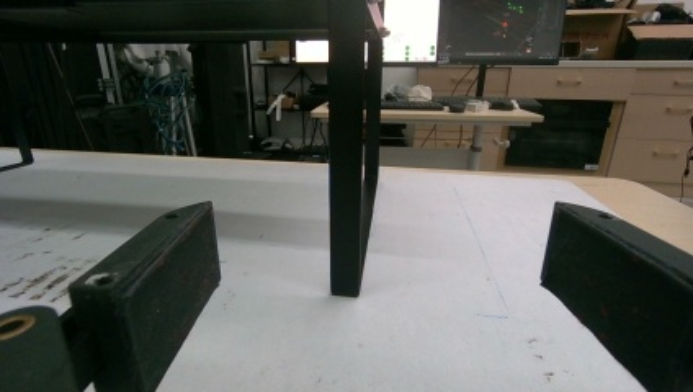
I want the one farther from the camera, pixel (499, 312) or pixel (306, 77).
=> pixel (306, 77)
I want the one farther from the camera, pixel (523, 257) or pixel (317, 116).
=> pixel (317, 116)
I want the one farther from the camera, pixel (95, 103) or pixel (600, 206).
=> pixel (95, 103)
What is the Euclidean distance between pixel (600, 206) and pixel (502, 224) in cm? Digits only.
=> 11.7
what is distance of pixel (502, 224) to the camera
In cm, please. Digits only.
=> 26.7
